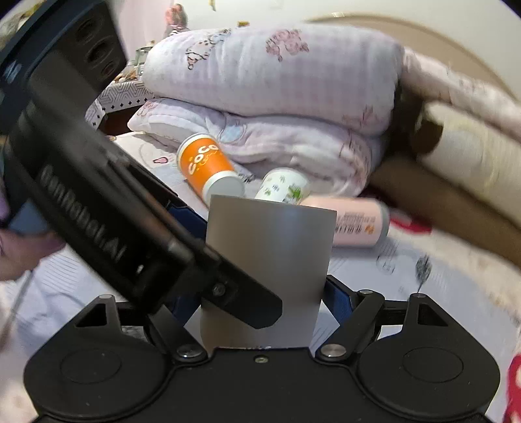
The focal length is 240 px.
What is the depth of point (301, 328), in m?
0.112
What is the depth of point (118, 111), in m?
0.979
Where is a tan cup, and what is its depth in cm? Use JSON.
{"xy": [279, 243], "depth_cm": 10.5}
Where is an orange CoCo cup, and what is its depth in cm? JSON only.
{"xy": [205, 166], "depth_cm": 33.5}
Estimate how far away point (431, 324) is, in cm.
6.7
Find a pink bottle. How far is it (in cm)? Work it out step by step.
Location: (362, 219)
Edges: (343, 246), (345, 197)
Apparent size = sqrt((345 - 343)**2 + (246 - 197)**2) = 49 px
Real size ~ 6.2 cm
Distance from the camera = focal length * real size / apparent size = 240 * 6.2 / 49 = 30.4 cm
